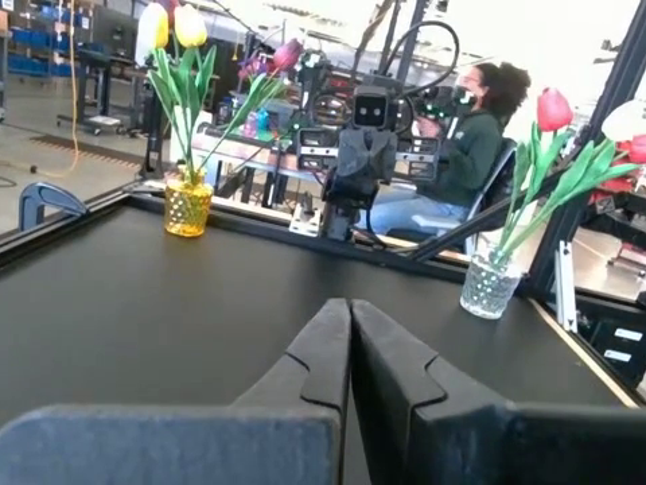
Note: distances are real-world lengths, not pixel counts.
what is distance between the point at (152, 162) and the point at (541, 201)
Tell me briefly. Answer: Somewhere around 174.4in.
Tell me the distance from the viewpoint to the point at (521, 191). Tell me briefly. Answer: Roughly 22.3in from the viewpoint.
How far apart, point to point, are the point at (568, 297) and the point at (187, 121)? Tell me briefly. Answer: Around 25.0in, point to point.
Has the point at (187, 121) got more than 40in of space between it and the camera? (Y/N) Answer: N
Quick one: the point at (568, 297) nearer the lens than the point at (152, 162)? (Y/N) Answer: Y
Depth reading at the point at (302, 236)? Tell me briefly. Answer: It's roughly 29.3in from the lens.
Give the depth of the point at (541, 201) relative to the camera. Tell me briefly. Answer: About 22.6in.
